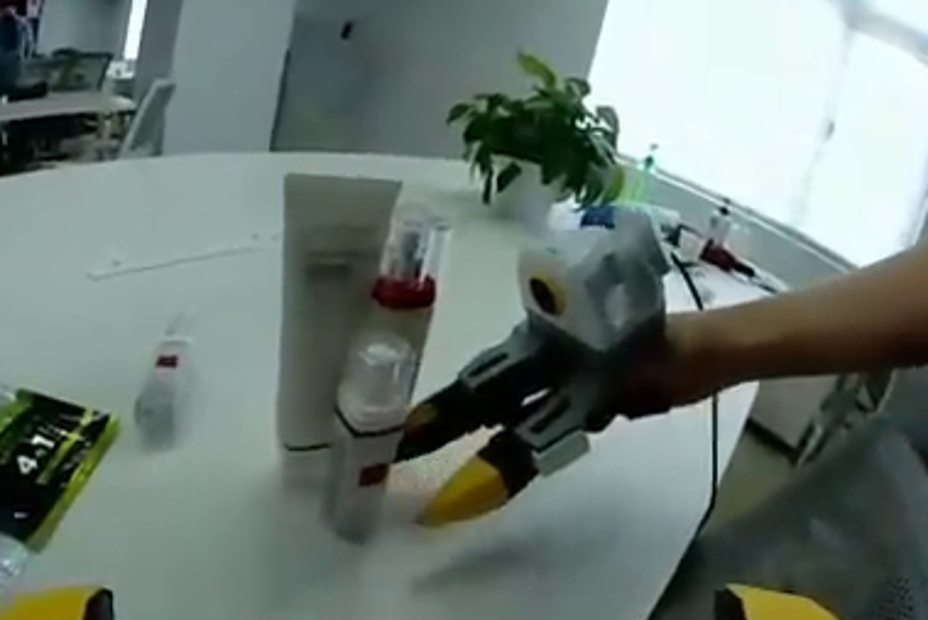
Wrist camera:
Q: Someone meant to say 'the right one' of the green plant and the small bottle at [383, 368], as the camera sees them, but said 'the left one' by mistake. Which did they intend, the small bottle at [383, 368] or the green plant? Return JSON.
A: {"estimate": "the green plant"}
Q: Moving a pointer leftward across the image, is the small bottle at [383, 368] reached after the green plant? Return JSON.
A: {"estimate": "yes"}
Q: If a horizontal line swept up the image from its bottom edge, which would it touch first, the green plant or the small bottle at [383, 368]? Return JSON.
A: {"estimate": "the small bottle"}
